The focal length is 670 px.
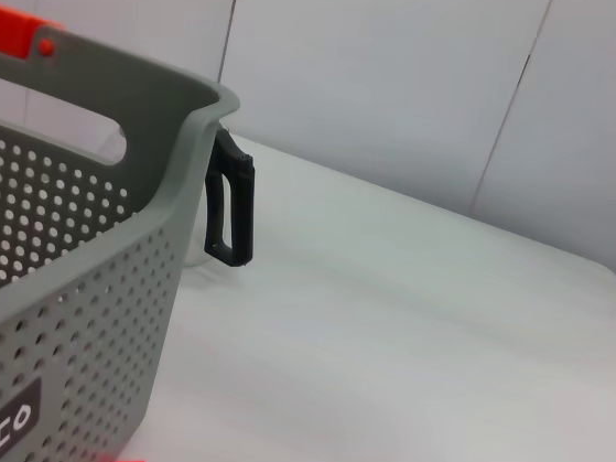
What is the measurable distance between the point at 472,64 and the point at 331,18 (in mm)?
194

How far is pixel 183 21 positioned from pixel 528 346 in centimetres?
54.0

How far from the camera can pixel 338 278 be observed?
63.2cm

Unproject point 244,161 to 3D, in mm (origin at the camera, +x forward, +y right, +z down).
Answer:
(519, -49, -54)

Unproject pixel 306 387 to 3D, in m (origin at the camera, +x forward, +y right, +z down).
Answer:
(0.463, -0.001, 0.108)

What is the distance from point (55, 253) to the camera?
40.2cm

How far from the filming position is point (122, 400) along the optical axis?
32.3 cm

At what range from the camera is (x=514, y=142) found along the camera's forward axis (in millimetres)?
885

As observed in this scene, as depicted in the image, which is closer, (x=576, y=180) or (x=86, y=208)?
(x=86, y=208)

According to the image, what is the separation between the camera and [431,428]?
1.506ft

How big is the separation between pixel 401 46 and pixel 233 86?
0.801 ft

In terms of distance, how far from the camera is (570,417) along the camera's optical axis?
20.50 inches

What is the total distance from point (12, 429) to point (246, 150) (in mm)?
721

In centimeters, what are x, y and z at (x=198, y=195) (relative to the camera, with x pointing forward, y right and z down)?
(33.2, -5.4, -1.7)

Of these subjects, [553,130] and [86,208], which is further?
[553,130]

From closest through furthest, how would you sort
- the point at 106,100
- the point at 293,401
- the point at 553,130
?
the point at 106,100, the point at 293,401, the point at 553,130

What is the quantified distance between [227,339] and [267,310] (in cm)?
6.0

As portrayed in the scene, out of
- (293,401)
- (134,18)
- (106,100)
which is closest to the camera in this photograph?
(106,100)

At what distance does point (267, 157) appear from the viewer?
36.15 inches

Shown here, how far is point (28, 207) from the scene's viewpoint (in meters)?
0.400

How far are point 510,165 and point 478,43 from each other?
0.543ft

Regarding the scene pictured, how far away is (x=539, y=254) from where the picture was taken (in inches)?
33.18

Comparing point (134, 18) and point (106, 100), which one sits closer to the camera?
point (106, 100)
